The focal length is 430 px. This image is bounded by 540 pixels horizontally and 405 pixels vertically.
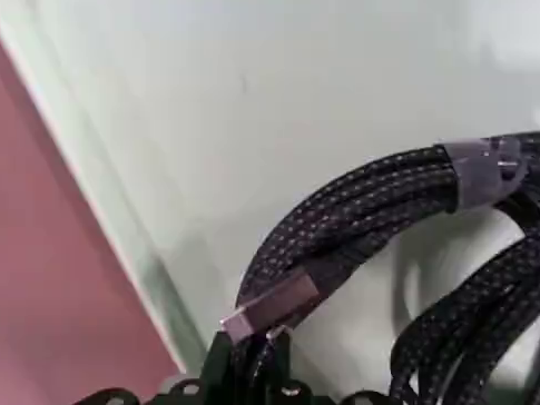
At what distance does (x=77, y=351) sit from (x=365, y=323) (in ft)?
0.407

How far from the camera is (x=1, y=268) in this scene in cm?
17.7

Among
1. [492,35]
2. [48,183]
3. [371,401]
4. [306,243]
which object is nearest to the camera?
[371,401]

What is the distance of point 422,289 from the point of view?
15.6cm

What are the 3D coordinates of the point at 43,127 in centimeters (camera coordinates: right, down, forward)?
(-8.5, -2.8, 16.3)

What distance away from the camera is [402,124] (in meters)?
0.158

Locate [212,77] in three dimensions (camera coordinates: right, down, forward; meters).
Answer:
(-0.021, -0.045, 0.157)

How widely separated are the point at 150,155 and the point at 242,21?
0.192 feet

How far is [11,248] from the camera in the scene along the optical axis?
0.175 m

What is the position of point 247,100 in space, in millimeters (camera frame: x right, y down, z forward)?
(-8, -37, 158)

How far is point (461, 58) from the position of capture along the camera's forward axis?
0.494 ft

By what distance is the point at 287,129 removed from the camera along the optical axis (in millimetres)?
160

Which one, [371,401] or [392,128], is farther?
[392,128]

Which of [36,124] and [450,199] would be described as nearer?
[450,199]

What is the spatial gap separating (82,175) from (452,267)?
0.138 meters

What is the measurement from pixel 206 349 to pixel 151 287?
0.124 feet

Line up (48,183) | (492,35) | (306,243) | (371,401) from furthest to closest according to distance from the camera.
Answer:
(48,183) → (492,35) → (306,243) → (371,401)

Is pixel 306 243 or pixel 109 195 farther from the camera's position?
pixel 109 195

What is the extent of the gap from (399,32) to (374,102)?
0.082 feet

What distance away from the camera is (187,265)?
175mm

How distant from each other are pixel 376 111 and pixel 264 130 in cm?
4.2

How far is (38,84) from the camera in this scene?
0.506 ft

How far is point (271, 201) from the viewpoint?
0.167 metres
